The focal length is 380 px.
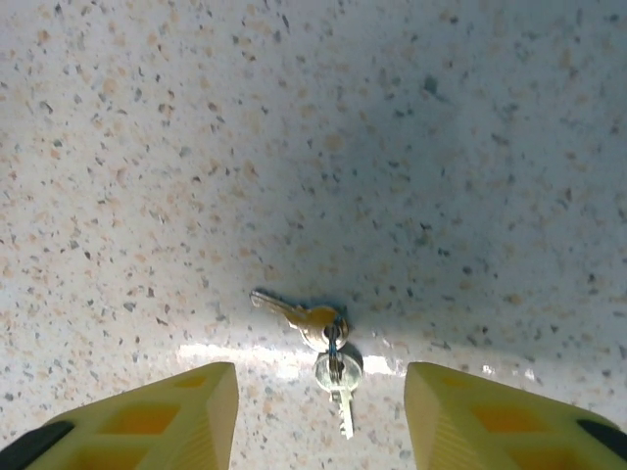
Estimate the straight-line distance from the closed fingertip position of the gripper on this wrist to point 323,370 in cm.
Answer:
2.3

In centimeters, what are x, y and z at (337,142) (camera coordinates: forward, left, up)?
(9.9, -0.6, 2.5)

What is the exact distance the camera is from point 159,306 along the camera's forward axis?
122 millimetres

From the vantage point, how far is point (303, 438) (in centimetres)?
12.2

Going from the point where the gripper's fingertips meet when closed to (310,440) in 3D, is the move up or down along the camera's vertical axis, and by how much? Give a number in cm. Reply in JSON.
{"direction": "down", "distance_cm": 3.0}

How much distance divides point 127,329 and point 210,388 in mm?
65

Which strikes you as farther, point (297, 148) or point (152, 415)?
point (297, 148)

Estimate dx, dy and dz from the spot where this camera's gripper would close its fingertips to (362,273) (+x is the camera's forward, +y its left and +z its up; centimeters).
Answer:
(1.3, -1.2, 2.5)

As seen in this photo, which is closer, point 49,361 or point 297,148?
point 297,148

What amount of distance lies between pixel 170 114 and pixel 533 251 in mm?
103

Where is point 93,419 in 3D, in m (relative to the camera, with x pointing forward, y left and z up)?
(0.065, 0.038, -0.031)

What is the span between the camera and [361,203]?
10.2 centimetres

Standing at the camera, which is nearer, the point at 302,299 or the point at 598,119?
the point at 598,119

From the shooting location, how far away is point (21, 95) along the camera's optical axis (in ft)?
0.376

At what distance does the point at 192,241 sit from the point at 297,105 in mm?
50

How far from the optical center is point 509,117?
3.55 inches

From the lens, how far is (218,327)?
0.391 ft

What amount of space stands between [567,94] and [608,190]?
0.025 meters

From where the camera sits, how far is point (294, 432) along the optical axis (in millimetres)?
122

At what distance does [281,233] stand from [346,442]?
0.069 meters

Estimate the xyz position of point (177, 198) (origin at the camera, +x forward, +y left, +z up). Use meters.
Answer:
(0.112, 0.040, 0.012)

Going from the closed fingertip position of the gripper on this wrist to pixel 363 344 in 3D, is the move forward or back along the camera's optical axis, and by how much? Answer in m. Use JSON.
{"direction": "forward", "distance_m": 0.018}

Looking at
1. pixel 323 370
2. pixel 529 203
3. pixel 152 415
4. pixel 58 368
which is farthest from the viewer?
pixel 58 368

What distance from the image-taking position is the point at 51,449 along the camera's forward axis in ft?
0.187

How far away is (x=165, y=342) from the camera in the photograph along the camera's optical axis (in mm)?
124

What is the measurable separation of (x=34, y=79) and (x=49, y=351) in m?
0.091

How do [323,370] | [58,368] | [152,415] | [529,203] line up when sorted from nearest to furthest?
[152,415] → [529,203] → [323,370] → [58,368]
